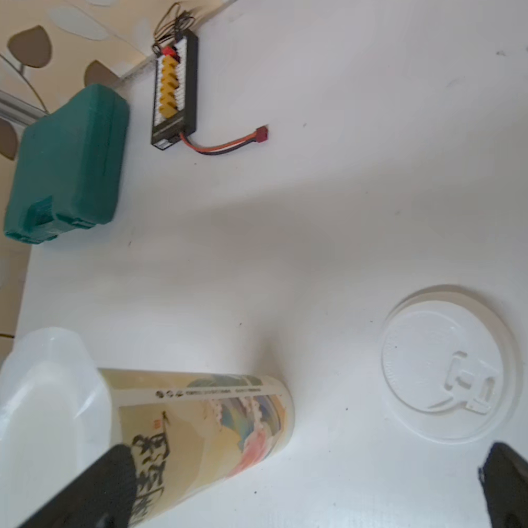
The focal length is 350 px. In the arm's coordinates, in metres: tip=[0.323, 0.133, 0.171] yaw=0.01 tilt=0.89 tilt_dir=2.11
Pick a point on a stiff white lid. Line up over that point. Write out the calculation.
Stiff white lid: at (450, 372)
Spot straight below the gripper: (434, 413)
Gap right in the image ~ 0.012 m
Gap up in the image ~ 0.024 m
Image right, in the arm's axes = (cos(yaw), sin(yaw)) = (cos(0.01), sin(0.01)) = (1.000, 0.010)
Image up, in the arm's axes = (-sin(yaw), cos(yaw)) = (-0.010, 1.000)
Move = gap right * image right + gap up * image up = 0.012 * (1.000, 0.010) + 0.024 * (-0.010, 1.000) = (0.012, 0.024) m
New position = tip + move = (0.323, 0.133) + (0.012, 0.024) = (0.335, 0.157) m
Length of the move = sqrt(0.012**2 + 0.024**2) = 0.027 m
Lined up already (within 0.02 m)? 0.027 >= 0.02, so no
